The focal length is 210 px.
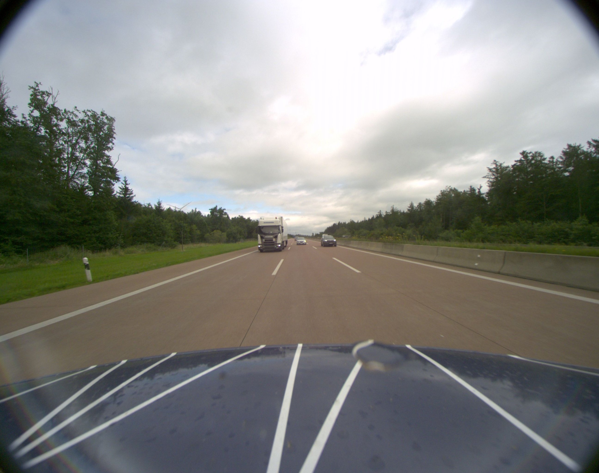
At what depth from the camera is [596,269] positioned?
5.12 m

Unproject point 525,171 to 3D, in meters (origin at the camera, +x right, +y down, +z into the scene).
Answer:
(64.77, -19.48, 60.53)

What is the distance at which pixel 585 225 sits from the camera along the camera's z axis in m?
31.9

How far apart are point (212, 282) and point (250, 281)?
56.7 inches

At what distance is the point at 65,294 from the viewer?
6985 millimetres

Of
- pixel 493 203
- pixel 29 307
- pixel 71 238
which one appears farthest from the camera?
pixel 493 203

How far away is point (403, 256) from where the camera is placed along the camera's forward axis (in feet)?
46.4

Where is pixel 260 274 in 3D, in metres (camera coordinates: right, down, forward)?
(-1.81, 1.62, 9.44)

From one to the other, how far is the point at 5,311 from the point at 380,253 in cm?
1871

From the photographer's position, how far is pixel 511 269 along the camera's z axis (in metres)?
7.11

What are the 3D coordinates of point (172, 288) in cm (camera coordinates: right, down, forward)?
(-448, 175, 737)

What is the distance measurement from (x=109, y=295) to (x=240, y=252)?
17.2 metres

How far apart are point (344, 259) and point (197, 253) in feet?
90.5

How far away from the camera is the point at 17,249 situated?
87.7ft

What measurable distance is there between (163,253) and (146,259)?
34.7ft

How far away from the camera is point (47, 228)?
113 feet

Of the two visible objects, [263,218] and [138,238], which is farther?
[138,238]

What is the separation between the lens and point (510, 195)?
65.5m

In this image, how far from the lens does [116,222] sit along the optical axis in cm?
3904

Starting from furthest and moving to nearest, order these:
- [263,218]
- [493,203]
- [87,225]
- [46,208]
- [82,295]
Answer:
1. [493,203]
2. [87,225]
3. [46,208]
4. [263,218]
5. [82,295]

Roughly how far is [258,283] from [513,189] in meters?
95.2

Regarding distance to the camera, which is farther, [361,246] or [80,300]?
[361,246]

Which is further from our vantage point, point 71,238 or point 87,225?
point 87,225
